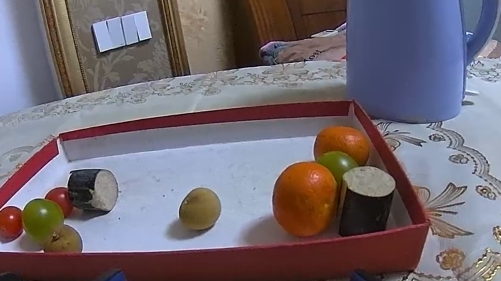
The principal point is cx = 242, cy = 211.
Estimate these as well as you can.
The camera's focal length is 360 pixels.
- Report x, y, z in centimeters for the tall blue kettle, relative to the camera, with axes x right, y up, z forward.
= (18.2, 14.3, 32.5)
